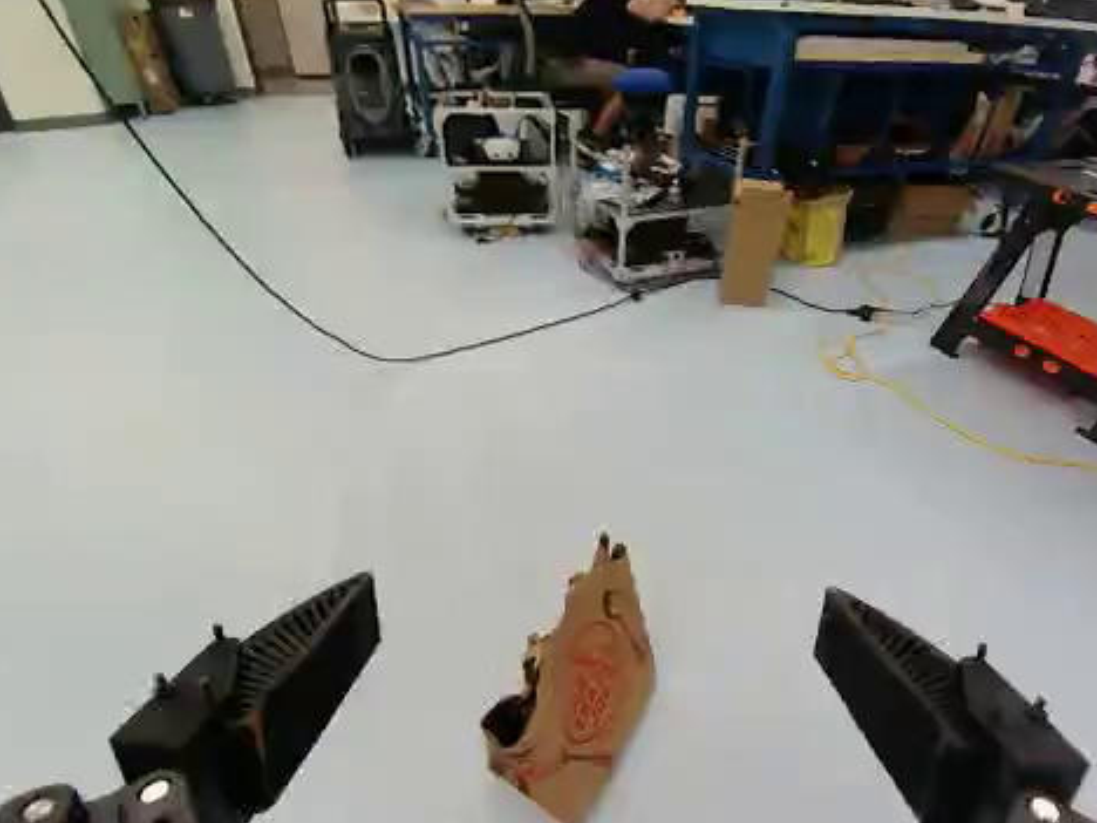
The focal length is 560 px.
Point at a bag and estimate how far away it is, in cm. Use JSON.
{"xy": [580, 688], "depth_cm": 81.8}
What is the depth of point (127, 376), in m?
1.851
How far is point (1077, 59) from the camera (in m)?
2.552
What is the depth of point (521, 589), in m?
1.212
